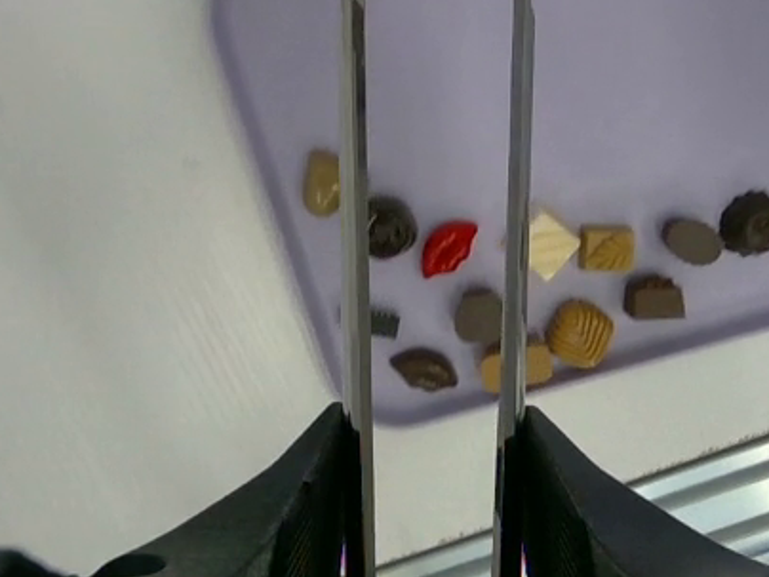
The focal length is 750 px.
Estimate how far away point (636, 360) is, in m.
0.349
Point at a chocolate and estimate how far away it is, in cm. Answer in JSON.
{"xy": [754, 225], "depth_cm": 32.6}
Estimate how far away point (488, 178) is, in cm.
33.1
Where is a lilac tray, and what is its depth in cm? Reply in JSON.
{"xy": [749, 31], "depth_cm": 31.7}
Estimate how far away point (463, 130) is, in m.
0.325
